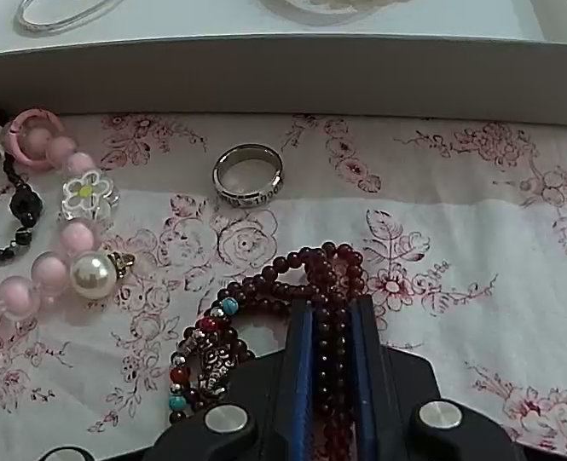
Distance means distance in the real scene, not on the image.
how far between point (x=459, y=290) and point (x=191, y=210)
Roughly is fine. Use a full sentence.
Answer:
The straight-line distance between point (x=459, y=290) and point (x=191, y=210) is 81 mm.
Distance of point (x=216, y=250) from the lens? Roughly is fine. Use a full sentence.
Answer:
The distance from the camera to point (x=216, y=250) is 148 mm.
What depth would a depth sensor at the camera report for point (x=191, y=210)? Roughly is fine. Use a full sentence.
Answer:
The distance between the lens and point (x=191, y=210) is 158 mm.
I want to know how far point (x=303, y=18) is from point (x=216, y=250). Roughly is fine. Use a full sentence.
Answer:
The vector from point (x=303, y=18) to point (x=216, y=250) has a length of 113 mm.
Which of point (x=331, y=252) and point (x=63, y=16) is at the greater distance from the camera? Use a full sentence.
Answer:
Given point (x=331, y=252) and point (x=63, y=16), the farther one from the lens is point (x=63, y=16).
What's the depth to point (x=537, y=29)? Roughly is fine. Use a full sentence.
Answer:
The z-distance from the camera to point (x=537, y=29) is 187 mm.
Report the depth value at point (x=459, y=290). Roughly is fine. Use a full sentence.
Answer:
The camera sees point (x=459, y=290) at a depth of 131 mm.
